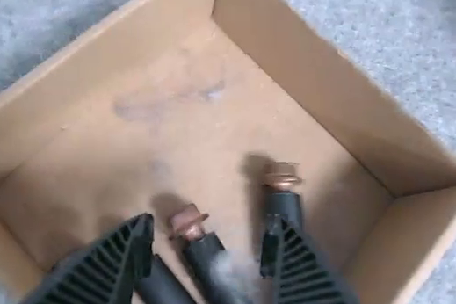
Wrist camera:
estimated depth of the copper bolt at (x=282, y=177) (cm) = 19.0
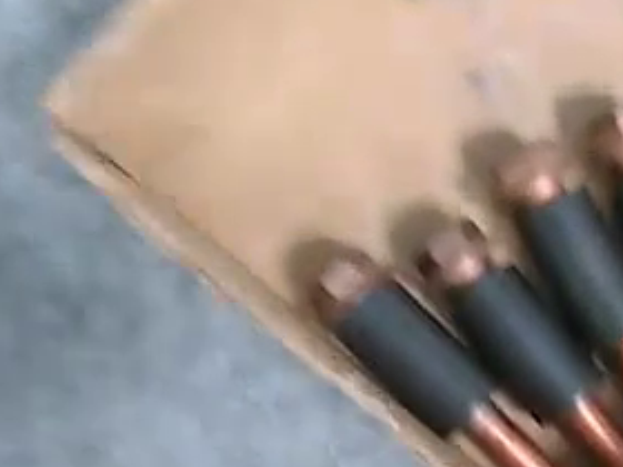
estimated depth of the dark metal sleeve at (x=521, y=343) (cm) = 21.7
